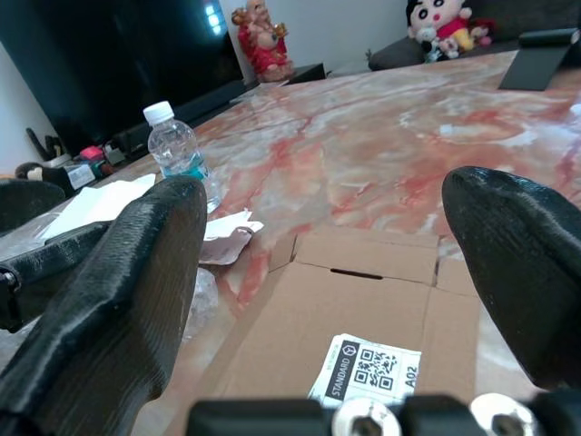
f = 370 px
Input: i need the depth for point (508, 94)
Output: 51.2 centimeters
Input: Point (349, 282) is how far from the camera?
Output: 26.1 centimeters
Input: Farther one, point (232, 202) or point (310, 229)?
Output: Point (232, 202)
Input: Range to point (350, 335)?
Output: 22.4 centimeters
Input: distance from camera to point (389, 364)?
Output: 20.2 centimeters
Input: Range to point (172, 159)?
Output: 41.3 centimeters
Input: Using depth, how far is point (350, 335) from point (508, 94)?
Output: 46.2 centimeters
